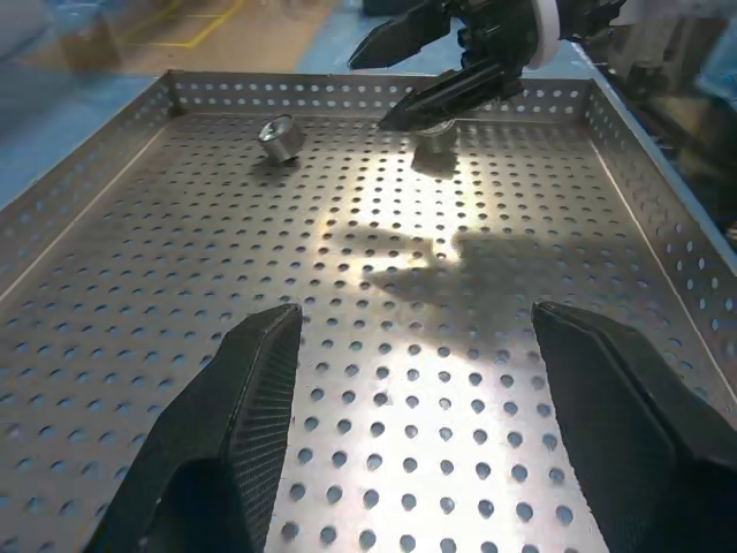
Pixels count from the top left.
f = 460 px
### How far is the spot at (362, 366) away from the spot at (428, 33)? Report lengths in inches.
8.3 in

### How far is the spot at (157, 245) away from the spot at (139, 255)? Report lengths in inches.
0.5 in

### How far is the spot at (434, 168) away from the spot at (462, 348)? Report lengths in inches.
7.2 in

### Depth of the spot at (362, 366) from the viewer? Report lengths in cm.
22.5 cm

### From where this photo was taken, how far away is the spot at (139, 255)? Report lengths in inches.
11.6 in

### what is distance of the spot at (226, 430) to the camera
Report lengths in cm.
6.2 cm

